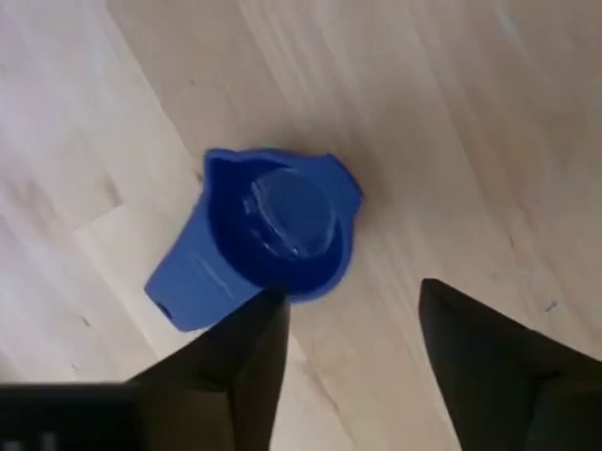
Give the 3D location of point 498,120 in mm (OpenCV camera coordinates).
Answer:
(55, -29, 110)

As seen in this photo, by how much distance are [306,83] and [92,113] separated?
0.319 ft

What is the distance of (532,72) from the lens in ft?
0.334

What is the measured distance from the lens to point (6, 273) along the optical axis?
0.842 feet

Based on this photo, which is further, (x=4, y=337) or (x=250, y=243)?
(x=4, y=337)

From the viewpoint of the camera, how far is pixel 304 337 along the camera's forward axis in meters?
0.176

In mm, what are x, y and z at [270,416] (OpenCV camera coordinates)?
(-6, 38, 80)

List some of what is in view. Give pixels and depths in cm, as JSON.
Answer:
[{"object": "small dark blue measuring cup", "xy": [265, 238], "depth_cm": 14.6}]

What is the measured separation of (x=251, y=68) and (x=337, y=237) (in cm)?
6.2

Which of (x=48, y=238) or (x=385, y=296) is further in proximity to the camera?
(x=48, y=238)

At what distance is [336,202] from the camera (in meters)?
0.117

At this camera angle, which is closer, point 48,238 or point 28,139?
point 28,139

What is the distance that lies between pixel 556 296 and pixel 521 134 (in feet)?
0.177

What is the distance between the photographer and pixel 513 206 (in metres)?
0.118

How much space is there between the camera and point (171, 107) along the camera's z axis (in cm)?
15.4

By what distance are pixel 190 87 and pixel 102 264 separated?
0.115 m

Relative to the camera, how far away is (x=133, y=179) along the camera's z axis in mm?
178

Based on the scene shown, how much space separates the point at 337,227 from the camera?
0.125m
